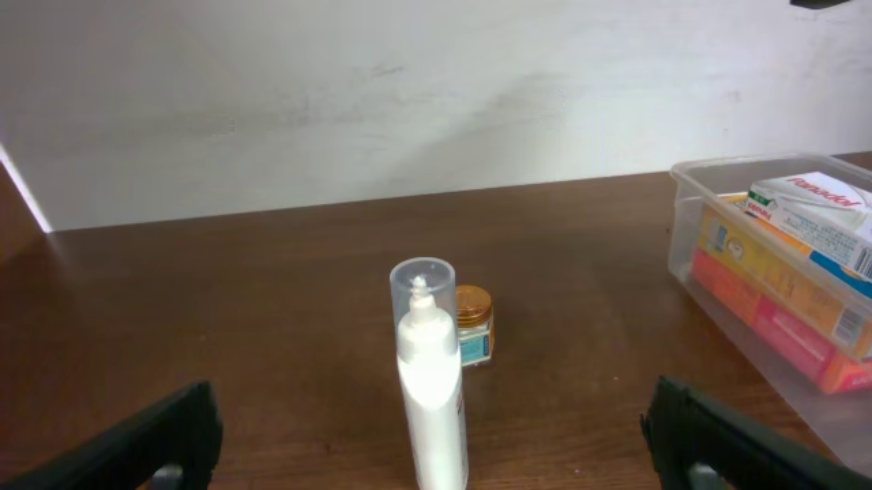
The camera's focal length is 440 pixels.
If both were identical tools, which would look larger to this wrist camera, the bottle @ [423, 276] or the small jar @ [473, 298]?
The bottle
Does the small jar @ [473, 298] miss out on being the less distant of it and the bottle @ [423, 276] from the lens?
Yes
